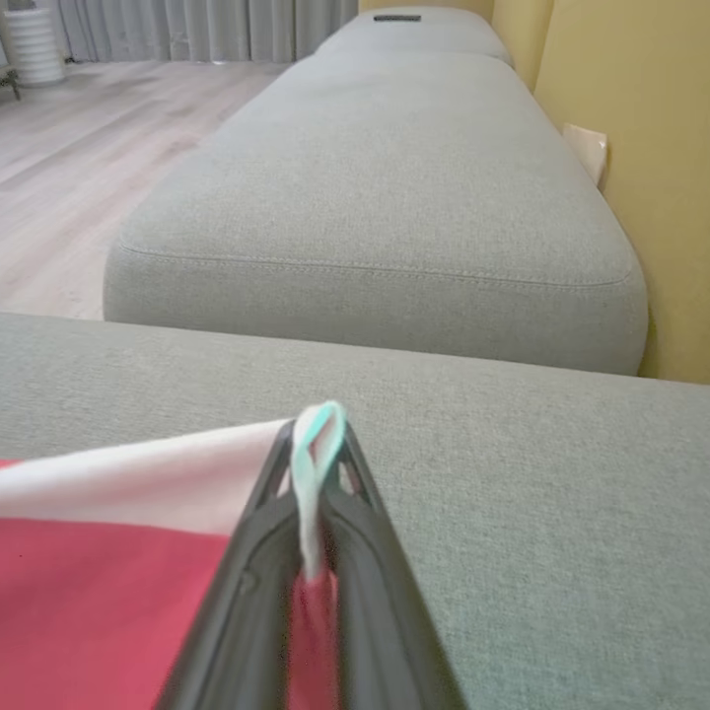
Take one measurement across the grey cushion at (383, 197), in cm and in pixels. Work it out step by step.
Physical size ≈ 49.8 cm
Opposite edges: (170, 175), (616, 221)
Size in pixels = √((616 − 170)² + (221 − 175)²) = 448 px
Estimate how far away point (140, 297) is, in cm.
49.8
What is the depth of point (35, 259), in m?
1.196
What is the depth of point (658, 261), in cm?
48.1
